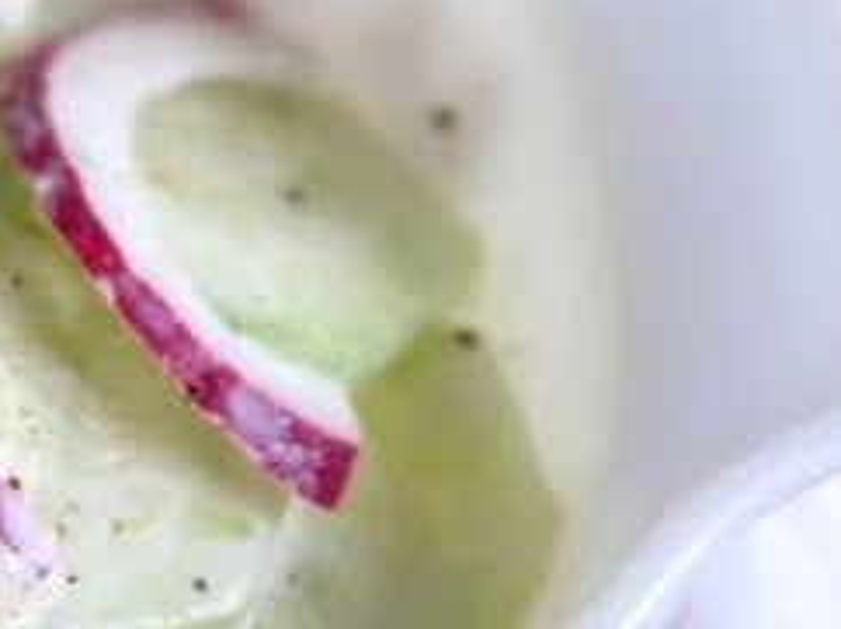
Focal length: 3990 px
The 3D distance between the cucumber slice located at (380, 606) and the red onion slice located at (123, 244) comes to 0.04 m.
The 3D distance between point (12, 467) and point (801, 557) comes to 0.09 m.
The 3D distance between point (147, 147) and point (81, 279) comes to 0.02 m.
The distance from the camera to the cucumber slice located at (380, 606) is 0.31 m.
The red onion slice located at (123, 244) sits 0.31 m from the camera.
The camera sees point (147, 147) at a depth of 0.33 m.
Of point (12, 467) and point (801, 557), the more distant from the viewpoint is point (801, 557).
The distance between the camera and point (81, 279) comes out to 0.31 m.
